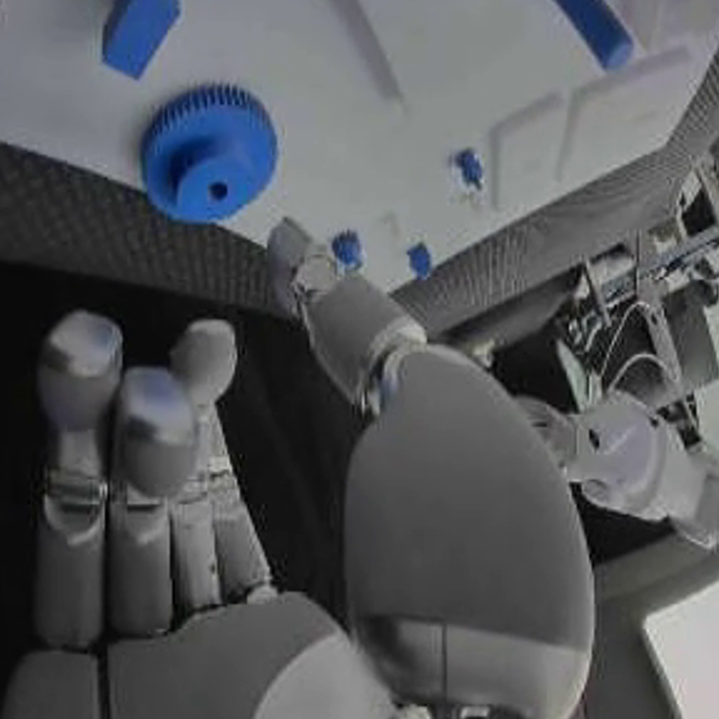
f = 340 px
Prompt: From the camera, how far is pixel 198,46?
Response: 3.6 inches

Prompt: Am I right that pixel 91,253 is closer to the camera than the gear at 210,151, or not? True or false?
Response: false

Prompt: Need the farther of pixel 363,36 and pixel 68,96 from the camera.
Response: pixel 363,36

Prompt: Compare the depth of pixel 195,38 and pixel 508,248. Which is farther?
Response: pixel 508,248

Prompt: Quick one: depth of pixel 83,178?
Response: 4.2 inches

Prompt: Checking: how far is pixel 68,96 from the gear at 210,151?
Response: 2.3 inches

